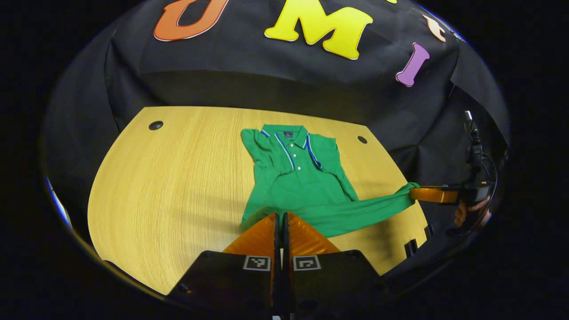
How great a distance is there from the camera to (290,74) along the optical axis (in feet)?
1.177

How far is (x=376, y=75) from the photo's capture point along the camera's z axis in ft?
1.137

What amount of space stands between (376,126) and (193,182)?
761 millimetres

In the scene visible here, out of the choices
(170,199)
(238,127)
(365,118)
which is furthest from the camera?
(365,118)

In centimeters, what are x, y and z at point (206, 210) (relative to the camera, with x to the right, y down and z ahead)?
(-14.4, 10.2, 21.8)

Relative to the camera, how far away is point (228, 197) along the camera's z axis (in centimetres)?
24.8

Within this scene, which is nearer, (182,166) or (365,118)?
(182,166)

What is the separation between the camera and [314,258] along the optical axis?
0.063m

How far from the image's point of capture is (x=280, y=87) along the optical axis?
1.295 feet

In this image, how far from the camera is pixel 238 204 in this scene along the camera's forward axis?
0.800 feet

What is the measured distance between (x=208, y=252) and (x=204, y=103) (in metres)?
0.494

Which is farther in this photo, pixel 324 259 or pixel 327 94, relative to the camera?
pixel 327 94

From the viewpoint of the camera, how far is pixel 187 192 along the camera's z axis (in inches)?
8.98

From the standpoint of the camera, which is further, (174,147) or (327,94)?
(327,94)

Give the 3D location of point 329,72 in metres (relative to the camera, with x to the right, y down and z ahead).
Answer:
(0.146, -0.325, 0.353)

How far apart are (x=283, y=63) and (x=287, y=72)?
0.037 meters

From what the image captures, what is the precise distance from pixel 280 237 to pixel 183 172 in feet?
0.887

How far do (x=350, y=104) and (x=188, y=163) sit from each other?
1.906 ft

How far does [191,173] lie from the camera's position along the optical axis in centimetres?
25.9

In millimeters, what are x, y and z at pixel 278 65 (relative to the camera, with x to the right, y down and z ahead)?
(-19, -330, 332)

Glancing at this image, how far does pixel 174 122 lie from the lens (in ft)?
1.076

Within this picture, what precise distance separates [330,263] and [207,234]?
0.220 meters

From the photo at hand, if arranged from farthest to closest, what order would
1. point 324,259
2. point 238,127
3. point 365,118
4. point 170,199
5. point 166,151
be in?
point 365,118, point 238,127, point 166,151, point 170,199, point 324,259
